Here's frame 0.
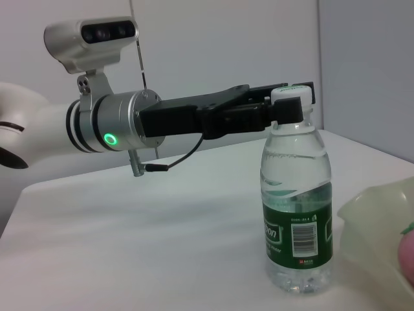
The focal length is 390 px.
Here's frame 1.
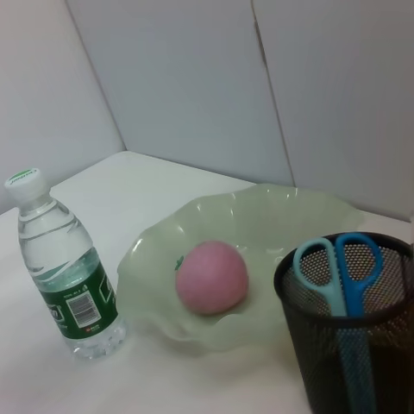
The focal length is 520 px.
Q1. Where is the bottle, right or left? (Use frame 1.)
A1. Left.

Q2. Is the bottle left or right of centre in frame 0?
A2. Right.

